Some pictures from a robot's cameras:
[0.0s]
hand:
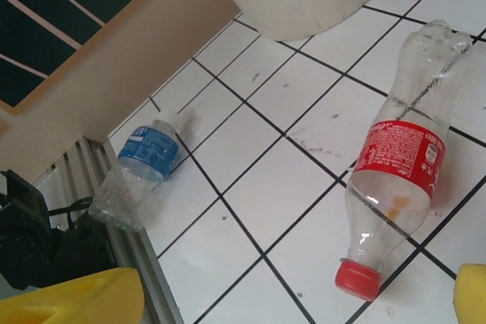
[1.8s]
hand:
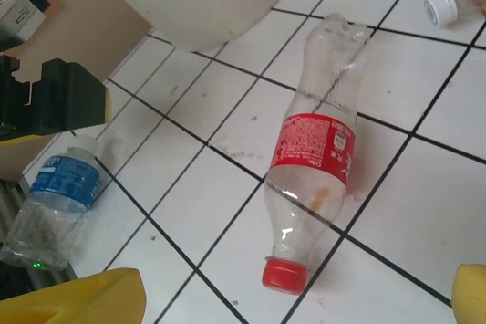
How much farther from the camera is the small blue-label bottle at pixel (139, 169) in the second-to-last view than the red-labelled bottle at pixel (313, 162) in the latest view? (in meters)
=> 0.178 m.
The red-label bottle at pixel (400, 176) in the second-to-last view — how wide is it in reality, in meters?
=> 0.058 m.
